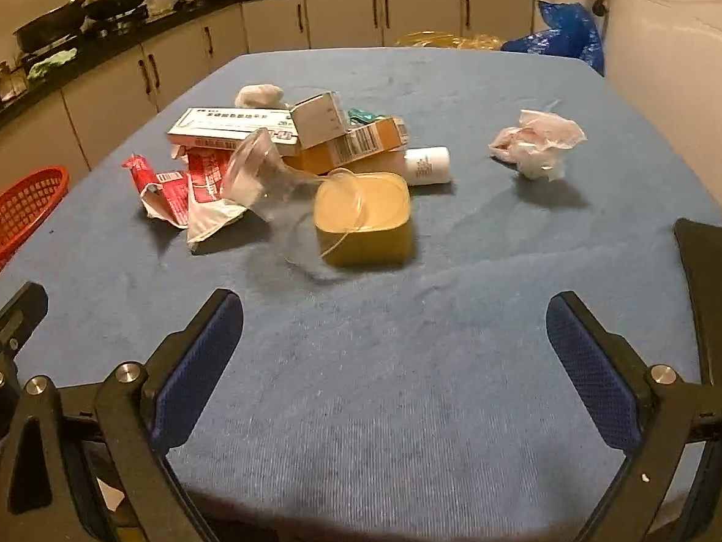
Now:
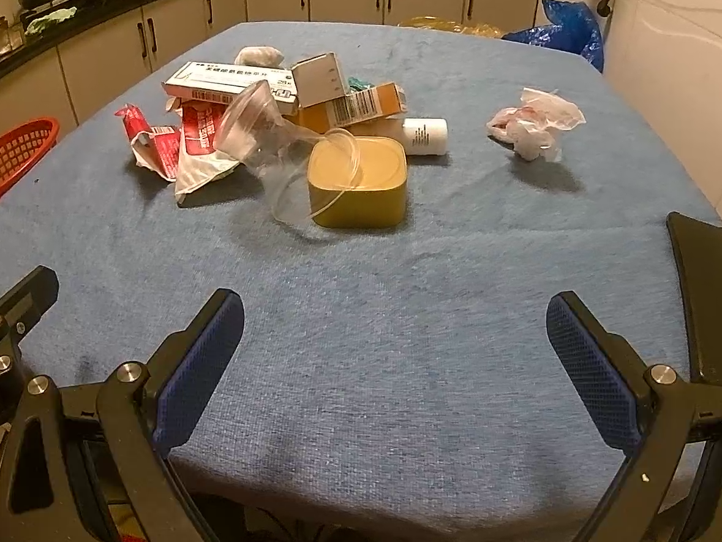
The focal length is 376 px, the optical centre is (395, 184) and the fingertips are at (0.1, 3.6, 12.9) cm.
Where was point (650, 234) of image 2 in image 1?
[658, 245]
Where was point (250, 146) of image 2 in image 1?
[256, 192]
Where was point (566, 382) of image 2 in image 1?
[574, 399]
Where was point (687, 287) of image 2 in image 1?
[695, 294]
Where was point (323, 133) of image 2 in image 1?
[326, 174]
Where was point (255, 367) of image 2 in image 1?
[277, 409]
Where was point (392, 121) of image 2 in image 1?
[394, 154]
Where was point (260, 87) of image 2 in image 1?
[261, 135]
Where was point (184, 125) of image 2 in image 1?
[191, 172]
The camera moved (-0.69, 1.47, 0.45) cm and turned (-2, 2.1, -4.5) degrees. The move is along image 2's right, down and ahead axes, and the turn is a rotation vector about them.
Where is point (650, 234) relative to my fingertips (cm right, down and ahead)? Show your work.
Match in image 1: (658, 245)
Lens distortion: too large to triangulate
Depth ≈ 24.2 cm
Right of the camera ≈ 19.9 cm
Down from the camera ≈ 3.9 cm
From the fingertips = (right, down, depth) - fingertips = (19.9, 3.9, 24.2) - (0.1, 3.6, 12.9) = (19.8, 0.3, 11.3) cm
If I closed now, would that point be between the fingertips? no
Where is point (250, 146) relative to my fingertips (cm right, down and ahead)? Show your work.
Match in image 1: (256, 192)
Lens distortion: too large to triangulate
Depth ≈ 21.4 cm
Right of the camera ≈ -8.7 cm
Down from the camera ≈ -2.3 cm
From the fingertips = (right, down, depth) - fingertips = (-8.7, -2.3, 21.4) - (0.1, 3.6, 12.9) = (-8.8, -5.9, 8.5) cm
If I closed now, would that point be between the fingertips? no
